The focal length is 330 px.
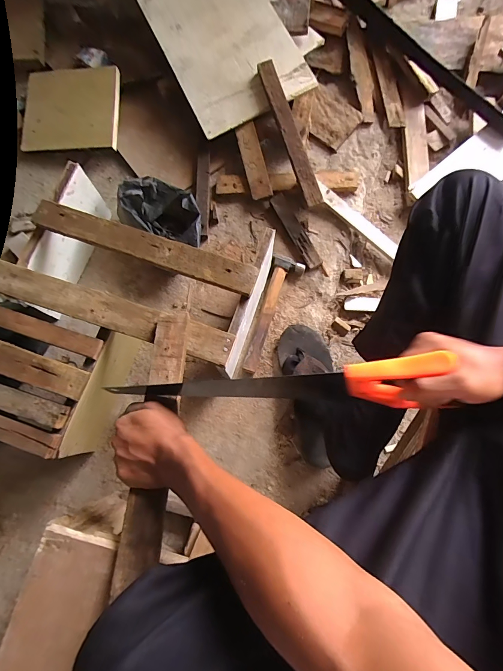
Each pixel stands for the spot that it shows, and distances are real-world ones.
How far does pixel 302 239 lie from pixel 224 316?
0.23 metres

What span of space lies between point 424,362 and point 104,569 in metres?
0.42

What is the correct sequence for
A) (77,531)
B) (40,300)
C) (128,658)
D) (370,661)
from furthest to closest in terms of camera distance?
(40,300) → (77,531) → (128,658) → (370,661)

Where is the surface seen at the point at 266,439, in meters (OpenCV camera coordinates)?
(0.028, 0.199, 0.641)

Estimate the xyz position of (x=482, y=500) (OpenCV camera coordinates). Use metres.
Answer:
(0.223, 0.159, 0.323)

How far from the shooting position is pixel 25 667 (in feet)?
1.20

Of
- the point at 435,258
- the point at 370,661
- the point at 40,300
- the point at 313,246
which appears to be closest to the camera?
the point at 370,661

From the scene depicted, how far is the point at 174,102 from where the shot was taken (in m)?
0.74

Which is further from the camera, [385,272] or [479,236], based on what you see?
[385,272]

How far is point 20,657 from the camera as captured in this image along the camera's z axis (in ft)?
1.21

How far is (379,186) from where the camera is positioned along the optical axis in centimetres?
79.2

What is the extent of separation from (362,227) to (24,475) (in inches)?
32.75

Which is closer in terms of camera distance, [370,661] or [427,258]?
[370,661]

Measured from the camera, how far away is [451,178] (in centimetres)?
48.2

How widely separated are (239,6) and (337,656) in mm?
1055

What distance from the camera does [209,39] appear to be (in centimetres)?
73.1

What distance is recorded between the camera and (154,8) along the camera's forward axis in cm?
74.4

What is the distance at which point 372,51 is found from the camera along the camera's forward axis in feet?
2.60

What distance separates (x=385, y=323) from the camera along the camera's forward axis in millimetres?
518

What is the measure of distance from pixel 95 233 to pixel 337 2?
810mm

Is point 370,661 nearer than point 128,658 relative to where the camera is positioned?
Yes

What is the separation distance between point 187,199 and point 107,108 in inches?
12.14

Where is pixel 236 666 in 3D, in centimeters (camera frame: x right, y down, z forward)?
(-1.1, 23.8, 24.1)
